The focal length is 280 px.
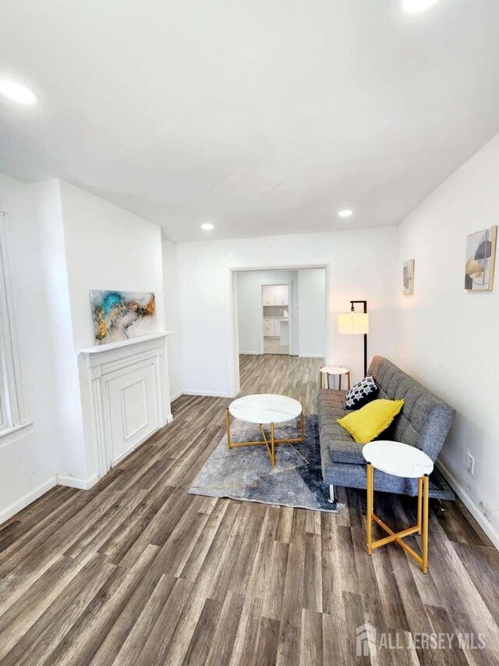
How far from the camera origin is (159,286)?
350cm

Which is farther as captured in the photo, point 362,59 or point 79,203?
point 79,203

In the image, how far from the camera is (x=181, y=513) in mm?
2072

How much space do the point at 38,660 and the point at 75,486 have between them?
51.9 inches

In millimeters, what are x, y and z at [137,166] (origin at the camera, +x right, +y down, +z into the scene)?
(-801, -1189, 2016)

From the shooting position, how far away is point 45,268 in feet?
7.45

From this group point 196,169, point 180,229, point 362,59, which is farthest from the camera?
point 180,229

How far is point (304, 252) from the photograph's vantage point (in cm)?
410

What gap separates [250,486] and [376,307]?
2915mm

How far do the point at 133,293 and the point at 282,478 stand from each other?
2.32 metres

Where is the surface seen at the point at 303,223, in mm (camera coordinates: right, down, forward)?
(689, -1388, 3580)

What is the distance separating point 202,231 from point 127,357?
1.98 m

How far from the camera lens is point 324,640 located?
4.18 feet

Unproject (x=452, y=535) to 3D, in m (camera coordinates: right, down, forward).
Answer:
(1.30, 1.30, 1.81)

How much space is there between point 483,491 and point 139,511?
7.91ft

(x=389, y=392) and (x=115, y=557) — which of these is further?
(x=389, y=392)

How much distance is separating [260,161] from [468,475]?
271 cm

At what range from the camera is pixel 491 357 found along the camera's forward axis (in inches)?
70.0

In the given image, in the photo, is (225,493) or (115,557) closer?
(115,557)

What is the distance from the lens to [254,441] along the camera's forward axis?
10.1ft

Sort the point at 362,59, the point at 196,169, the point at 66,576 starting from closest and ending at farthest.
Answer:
the point at 362,59
the point at 66,576
the point at 196,169

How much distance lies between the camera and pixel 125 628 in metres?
1.35

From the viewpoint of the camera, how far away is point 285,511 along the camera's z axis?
81.1 inches
